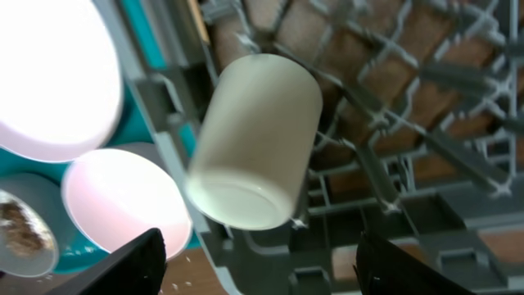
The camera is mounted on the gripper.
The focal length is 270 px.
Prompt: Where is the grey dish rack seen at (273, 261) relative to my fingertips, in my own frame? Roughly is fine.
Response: right 10 millimetres, down 84 millimetres and forward 68 millimetres

